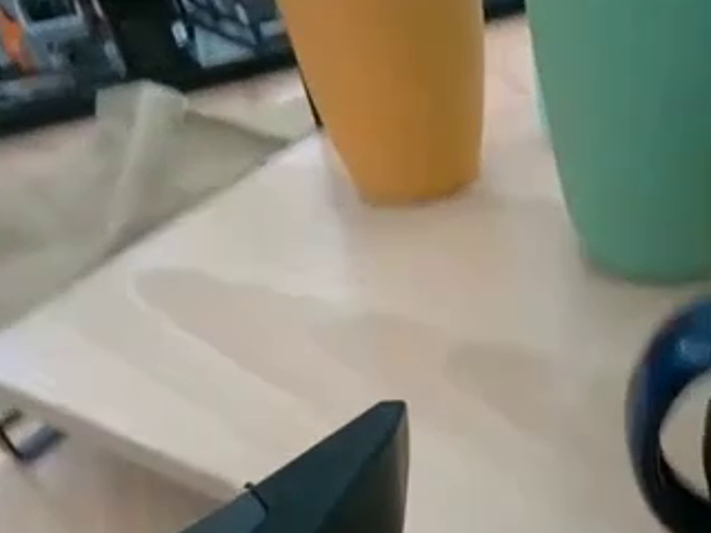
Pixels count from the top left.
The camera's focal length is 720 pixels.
Determine whether the surface at (225, 414) is positioned at a distance of less than 0.1 m from the camera. -> No.
How far does the surface at (632, 129) lie from the point of view of this shot? -> 0.175 m.
what is distance between the surface at (367, 294) and the surface at (632, 129) -> 0.095 m.
how far away is the surface at (189, 405) from the camera in this shot -> 0.204 m.
Is the surface at (525, 212) less than 0.45 m out from the lens? -> Yes.
What's the z-distance of the surface at (223, 358) from the camera? -> 0.219 m.
What's farther from the viewpoint: the surface at (367, 294) or the surface at (354, 234)? -> The surface at (354, 234).
